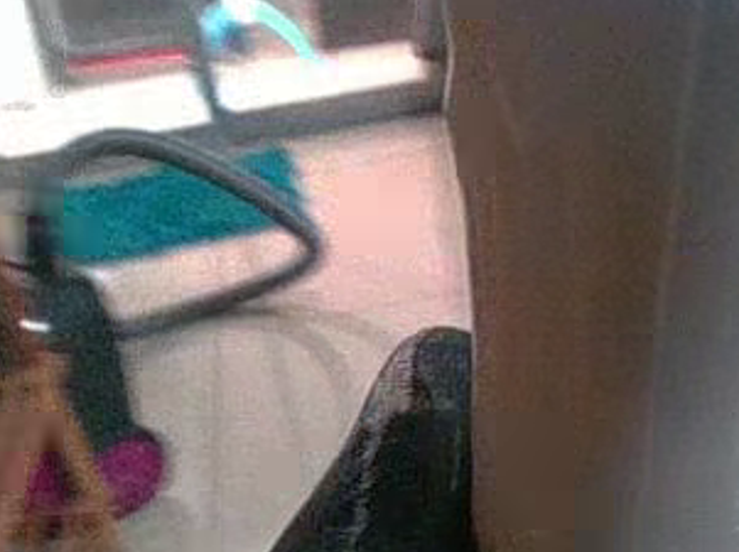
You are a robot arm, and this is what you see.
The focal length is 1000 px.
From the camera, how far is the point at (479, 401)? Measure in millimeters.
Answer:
59 millimeters
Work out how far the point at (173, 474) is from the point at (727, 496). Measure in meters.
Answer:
1.141 meters
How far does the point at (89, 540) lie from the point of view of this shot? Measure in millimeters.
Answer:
1040 millimeters
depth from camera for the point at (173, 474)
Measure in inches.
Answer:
45.3 inches
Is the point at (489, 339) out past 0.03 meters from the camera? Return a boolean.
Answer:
true
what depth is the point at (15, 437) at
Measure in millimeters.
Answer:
893 millimeters
